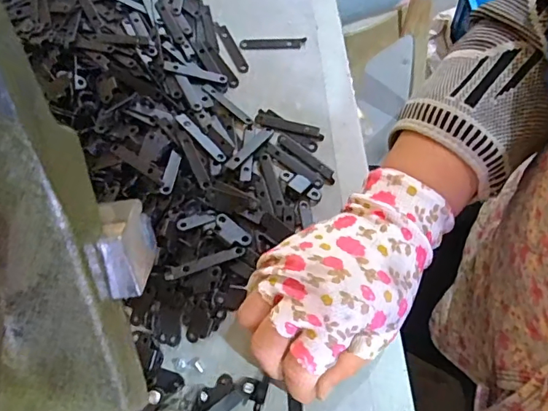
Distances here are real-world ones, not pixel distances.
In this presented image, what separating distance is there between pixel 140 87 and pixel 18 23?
0.395ft

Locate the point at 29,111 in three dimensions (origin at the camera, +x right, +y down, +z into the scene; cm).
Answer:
(-5.1, -2.0, 10.4)

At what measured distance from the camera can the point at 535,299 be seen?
27.2 centimetres

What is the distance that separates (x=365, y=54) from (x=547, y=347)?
0.694 m

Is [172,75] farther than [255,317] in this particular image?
Yes

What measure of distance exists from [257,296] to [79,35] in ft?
0.861

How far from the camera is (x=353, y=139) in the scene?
0.362 metres

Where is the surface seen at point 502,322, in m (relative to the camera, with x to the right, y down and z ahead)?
(0.145, 0.074, 0.305)

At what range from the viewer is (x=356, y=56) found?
0.867 m

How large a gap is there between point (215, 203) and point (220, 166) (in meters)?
0.028

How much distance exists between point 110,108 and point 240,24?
0.128m

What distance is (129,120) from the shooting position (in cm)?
36.4

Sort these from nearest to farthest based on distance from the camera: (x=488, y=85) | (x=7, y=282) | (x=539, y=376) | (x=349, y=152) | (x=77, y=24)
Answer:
(x=7, y=282) < (x=539, y=376) < (x=488, y=85) < (x=349, y=152) < (x=77, y=24)

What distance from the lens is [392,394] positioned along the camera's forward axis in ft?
0.991

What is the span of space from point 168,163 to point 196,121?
0.039 m

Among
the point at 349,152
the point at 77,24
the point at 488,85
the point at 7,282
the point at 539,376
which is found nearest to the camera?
the point at 7,282

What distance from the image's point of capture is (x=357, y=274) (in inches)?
10.28

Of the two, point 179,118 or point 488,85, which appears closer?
point 488,85

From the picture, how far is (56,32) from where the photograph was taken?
391mm

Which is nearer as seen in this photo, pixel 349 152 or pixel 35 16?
pixel 349 152

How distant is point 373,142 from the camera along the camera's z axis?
4.141ft

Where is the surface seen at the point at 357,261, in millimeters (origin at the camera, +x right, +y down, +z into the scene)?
(46, 31, 267)

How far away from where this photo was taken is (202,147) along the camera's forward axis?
356mm
